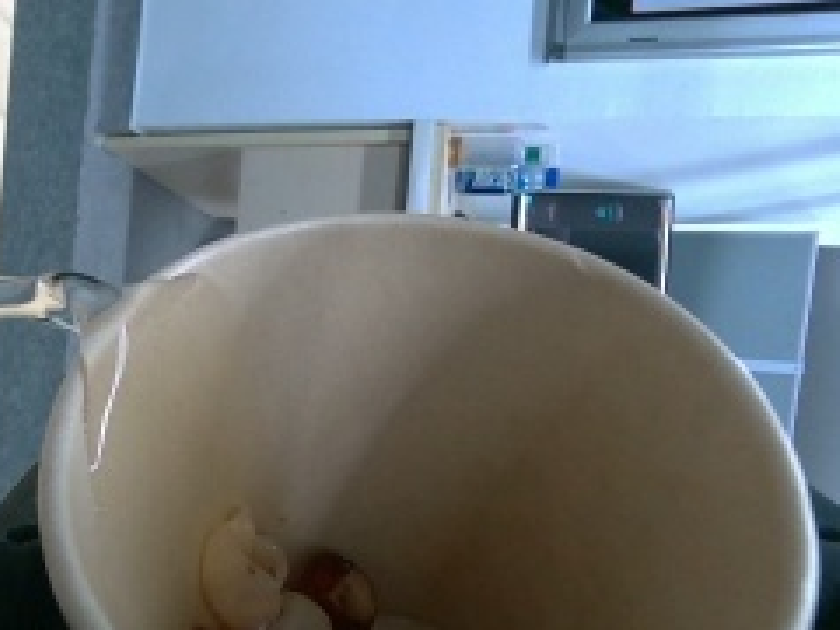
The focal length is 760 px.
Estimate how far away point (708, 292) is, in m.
1.974
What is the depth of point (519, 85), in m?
1.395
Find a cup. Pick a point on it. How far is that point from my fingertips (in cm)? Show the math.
Where the fingertips would meet: pixel (383, 450), depth ≈ 11.2 cm
Cup: pixel (400, 379), depth ≈ 12.1 cm
Ahead = object depth - fingertip depth = 12.1 - 11.2 = 0.9 cm
Right of the fingertips ≈ 0.3 cm
Down from the fingertips ≈ -1.1 cm
Total distance = sqrt(ahead^2 + right^2 + down^2) = sqrt(0.9^2 + 0.3^2 + (-1.1)^2) = 1.5 cm
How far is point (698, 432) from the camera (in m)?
0.084
